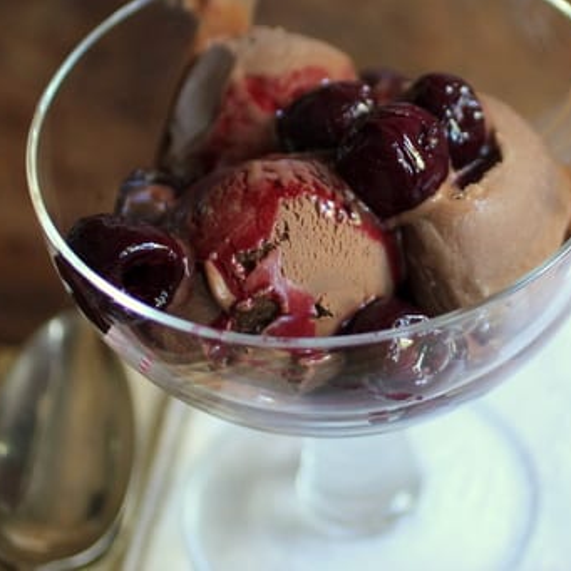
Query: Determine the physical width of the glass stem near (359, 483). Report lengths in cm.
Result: 2.4 cm
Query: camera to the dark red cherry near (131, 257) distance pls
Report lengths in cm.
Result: 32.2 cm
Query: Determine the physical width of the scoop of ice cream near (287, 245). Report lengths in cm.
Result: 3.8 cm
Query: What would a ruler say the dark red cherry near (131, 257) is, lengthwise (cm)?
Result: 2.0 cm
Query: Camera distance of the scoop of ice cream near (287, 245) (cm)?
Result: 33.2 cm
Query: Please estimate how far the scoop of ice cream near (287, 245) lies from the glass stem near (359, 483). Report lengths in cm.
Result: 7.5 cm
